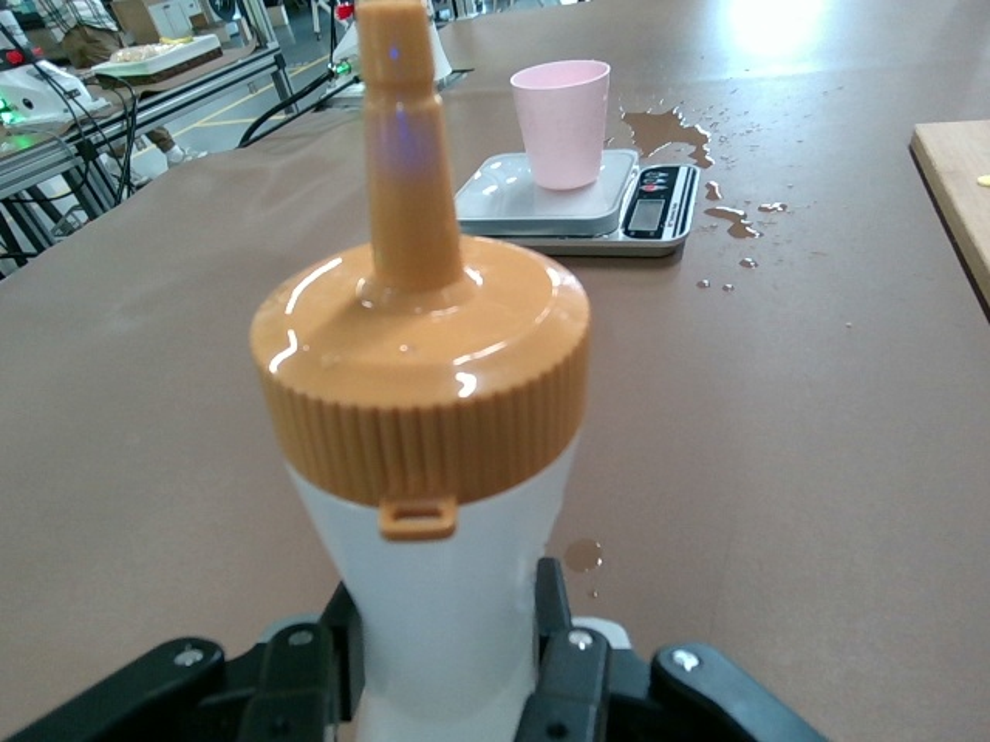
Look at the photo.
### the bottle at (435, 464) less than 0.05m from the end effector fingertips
no

